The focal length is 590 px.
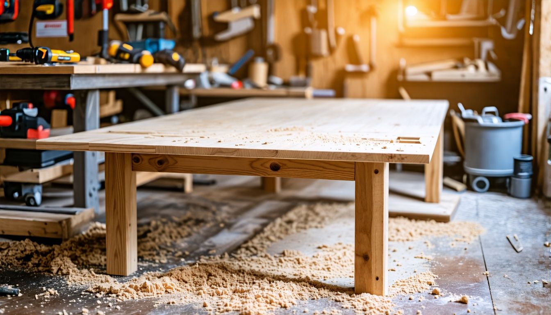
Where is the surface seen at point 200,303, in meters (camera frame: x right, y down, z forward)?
(-0.30, 0.59, 2.38)

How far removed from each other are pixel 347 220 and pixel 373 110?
0.81m

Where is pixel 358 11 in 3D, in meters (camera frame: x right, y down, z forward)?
(0.81, -1.43, 5.72)

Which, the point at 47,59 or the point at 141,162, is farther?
the point at 47,59

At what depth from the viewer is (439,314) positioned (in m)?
2.26

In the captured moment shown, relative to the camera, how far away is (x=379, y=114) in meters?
3.72

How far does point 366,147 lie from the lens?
229 cm

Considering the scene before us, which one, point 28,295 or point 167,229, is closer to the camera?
point 28,295

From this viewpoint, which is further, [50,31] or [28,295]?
[50,31]

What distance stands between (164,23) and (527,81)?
10.4 ft

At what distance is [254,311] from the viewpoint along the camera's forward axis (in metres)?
2.26

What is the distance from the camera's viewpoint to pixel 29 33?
11.7 ft

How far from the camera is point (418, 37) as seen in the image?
18.2 feet

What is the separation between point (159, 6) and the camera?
6.16m

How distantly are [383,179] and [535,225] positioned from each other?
1820 mm

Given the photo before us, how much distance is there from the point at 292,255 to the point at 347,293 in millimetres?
609

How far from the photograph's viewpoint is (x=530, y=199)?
4352 mm

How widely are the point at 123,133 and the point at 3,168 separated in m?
1.46

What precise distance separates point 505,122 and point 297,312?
10.2 ft

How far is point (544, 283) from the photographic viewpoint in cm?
260

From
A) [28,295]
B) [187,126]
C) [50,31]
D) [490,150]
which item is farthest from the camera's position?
[490,150]

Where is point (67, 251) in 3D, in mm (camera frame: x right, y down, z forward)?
(-1066, 481, 2994)

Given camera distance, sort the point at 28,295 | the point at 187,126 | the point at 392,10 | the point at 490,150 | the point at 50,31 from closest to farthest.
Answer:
the point at 28,295 < the point at 187,126 < the point at 50,31 < the point at 490,150 < the point at 392,10
